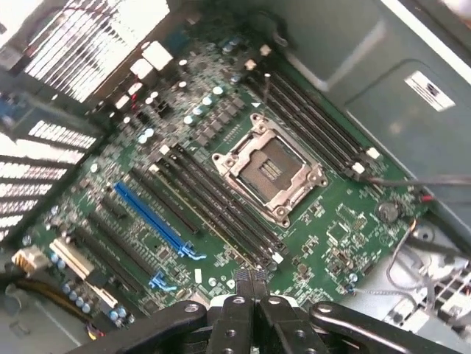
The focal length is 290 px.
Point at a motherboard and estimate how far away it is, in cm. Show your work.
Position in the image: (231, 169)
Edges: (114, 322), (323, 97)
Size in the image = √((323 - 114)² + (322 - 97)²) = 307 px
True size ≈ 30.7 cm
Distance = focal length × true size / size in the image = 290 × 30.7 / 307 = 29.0 cm
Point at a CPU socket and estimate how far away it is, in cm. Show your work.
Position in the image: (268, 169)
Edges: (239, 141), (301, 199)
Size in the image = √((301 - 239)² + (199 - 141)²) = 85 px
True size ≈ 8.3 cm
Distance = focal length × true size / size in the image = 290 × 8.3 / 85 = 28.3 cm
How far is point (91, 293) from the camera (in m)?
0.290
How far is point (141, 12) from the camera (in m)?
0.231
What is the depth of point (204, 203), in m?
0.288
